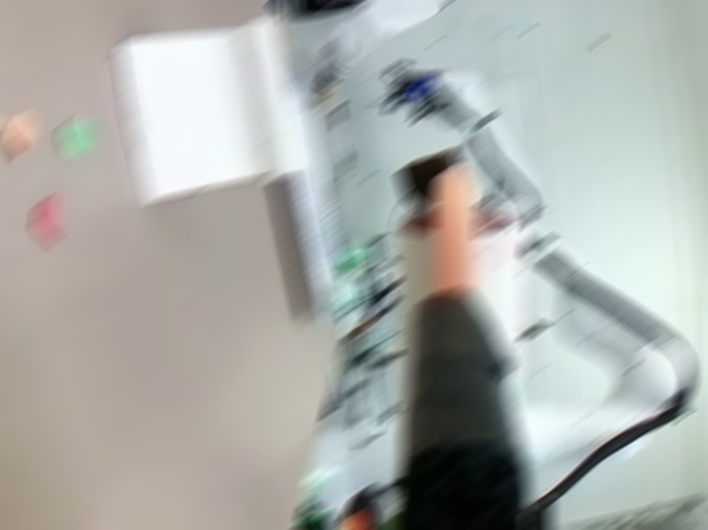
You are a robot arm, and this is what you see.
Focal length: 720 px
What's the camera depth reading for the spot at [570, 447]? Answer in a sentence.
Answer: The depth is 1.110 m.
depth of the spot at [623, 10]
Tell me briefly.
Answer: 3.648 m or so.
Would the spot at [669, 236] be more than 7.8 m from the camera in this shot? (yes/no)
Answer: No
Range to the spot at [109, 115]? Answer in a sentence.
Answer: The spot at [109, 115] sits about 0.395 m away.
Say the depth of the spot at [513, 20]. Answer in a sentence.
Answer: It's about 3.726 m away.
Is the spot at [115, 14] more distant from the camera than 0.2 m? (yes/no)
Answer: Yes
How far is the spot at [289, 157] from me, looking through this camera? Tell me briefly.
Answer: Roughly 0.480 m from the viewpoint.
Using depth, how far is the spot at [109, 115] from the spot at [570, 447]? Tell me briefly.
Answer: Around 0.951 m.
